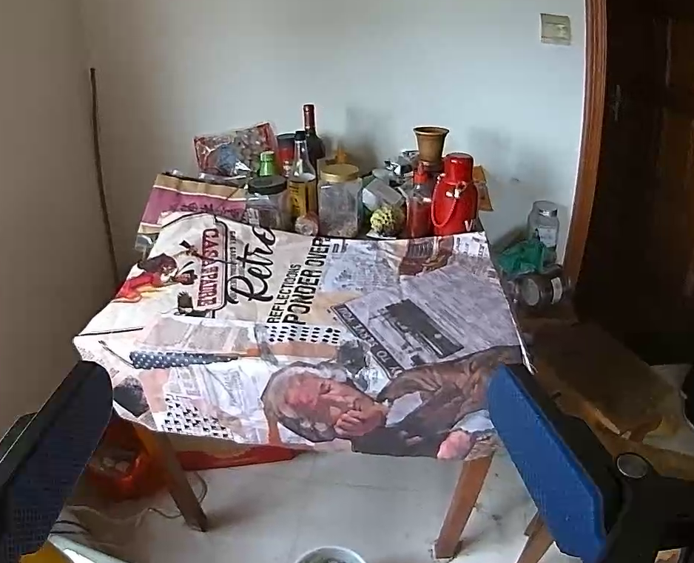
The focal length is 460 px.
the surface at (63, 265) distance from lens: 1205 millimeters
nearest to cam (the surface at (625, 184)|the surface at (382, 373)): the surface at (382, 373)
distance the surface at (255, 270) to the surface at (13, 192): 724 millimeters
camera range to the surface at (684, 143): 1513 millimeters
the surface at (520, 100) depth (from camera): 1155 millimeters
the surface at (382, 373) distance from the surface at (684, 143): 1795 millimeters
